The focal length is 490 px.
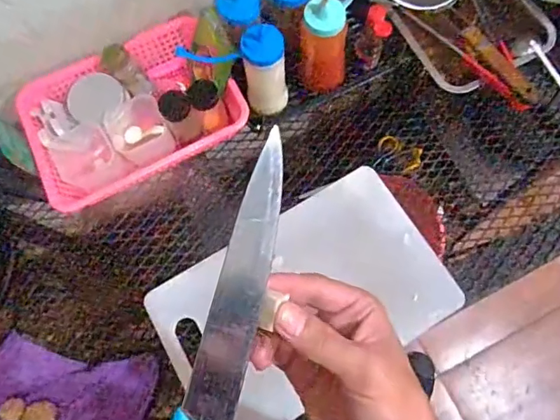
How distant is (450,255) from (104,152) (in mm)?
565

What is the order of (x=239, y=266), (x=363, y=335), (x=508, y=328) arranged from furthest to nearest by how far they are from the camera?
(x=508, y=328) > (x=363, y=335) > (x=239, y=266)

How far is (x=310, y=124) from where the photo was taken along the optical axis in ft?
2.67

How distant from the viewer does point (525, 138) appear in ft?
2.54

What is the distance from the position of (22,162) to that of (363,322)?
0.60m

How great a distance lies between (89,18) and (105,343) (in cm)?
50.2

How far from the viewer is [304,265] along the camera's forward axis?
0.75 metres

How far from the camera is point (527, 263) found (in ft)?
2.38

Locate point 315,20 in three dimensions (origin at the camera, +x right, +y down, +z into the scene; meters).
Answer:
(0.049, -0.260, 0.645)

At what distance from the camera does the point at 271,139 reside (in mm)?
263

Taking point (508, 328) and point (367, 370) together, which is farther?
point (508, 328)

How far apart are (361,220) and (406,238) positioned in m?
0.07

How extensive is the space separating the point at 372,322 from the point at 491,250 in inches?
19.62

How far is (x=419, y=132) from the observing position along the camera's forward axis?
794mm

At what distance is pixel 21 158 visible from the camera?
0.71m

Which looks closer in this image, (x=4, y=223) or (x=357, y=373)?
(x=357, y=373)

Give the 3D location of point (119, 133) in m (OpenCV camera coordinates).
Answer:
(-0.261, -0.125, 0.788)

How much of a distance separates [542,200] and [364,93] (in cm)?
32.3

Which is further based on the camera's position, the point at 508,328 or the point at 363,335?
the point at 508,328

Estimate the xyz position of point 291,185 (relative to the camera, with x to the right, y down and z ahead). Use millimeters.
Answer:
(19, -40, 783)

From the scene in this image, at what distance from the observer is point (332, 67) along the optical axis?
77.3 cm

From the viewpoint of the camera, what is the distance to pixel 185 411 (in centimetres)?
28.0

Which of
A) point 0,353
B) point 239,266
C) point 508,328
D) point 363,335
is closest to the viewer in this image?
point 239,266
